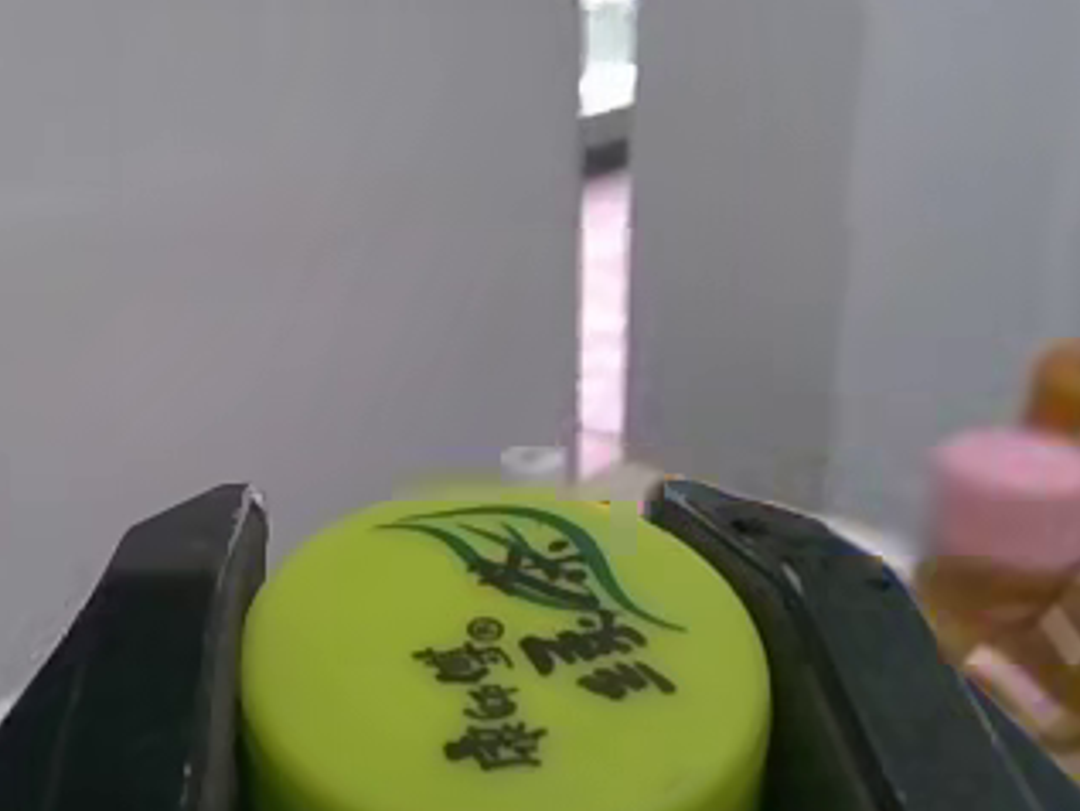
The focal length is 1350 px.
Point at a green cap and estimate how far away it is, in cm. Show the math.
Pixel: (509, 690)
Edges: (247, 783), (758, 783)
Size in the image = 758 - 247 = 511 px
Physical size ~ 2.7 cm
Distance = focal length * physical size / size in the image = 1350 * 2.7 / 511 = 7.1 cm
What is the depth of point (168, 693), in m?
0.069
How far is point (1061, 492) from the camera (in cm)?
24.2
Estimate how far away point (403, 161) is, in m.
0.902
